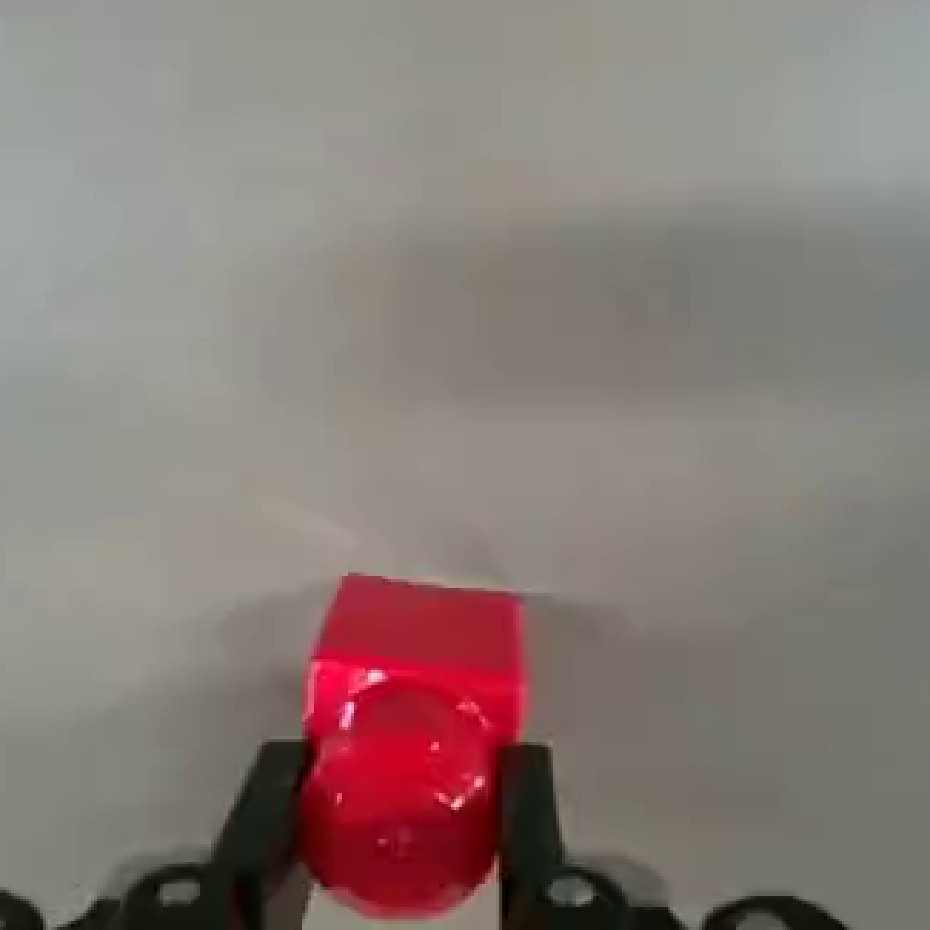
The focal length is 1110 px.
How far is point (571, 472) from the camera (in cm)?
18.8
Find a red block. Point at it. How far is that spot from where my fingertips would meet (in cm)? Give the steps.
Where the fingertips would meet: at (408, 803), depth ≈ 15.6 cm
Red block: at (406, 748), depth ≈ 14.0 cm
Ahead = object depth - fingertip depth = 14.0 - 15.6 = -1.6 cm
Right of the fingertips ≈ 0.1 cm
Down from the fingertips ≈ -1.2 cm
Total distance = √(ahead² + right² + down²) = √((-1.6)² + 0.1² + (-1.2)²) = 2.0 cm
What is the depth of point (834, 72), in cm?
17.9
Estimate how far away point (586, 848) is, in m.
0.199
